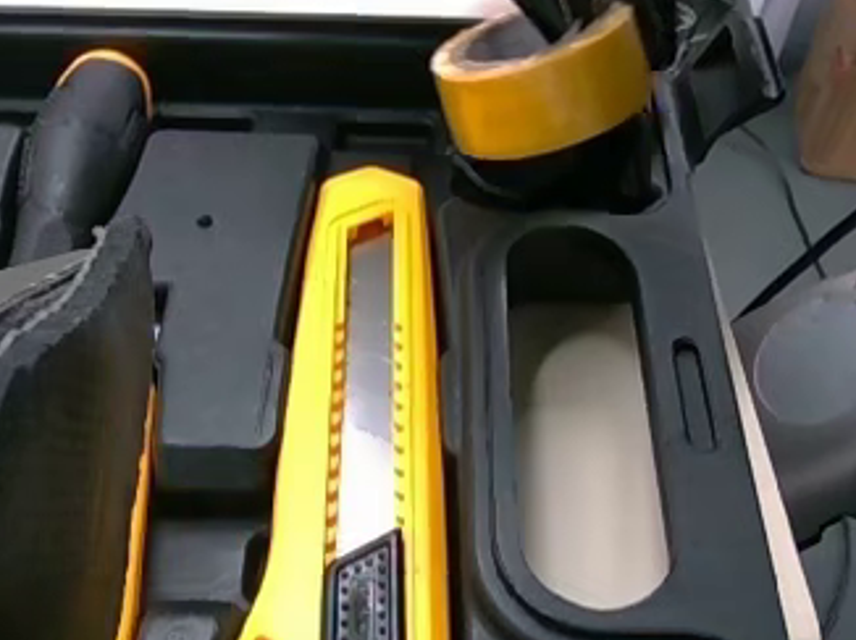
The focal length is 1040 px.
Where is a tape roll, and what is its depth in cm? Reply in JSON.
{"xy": [521, 95], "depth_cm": 20.1}
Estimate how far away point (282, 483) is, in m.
0.18
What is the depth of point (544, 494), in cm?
20.1
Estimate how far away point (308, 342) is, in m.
0.20
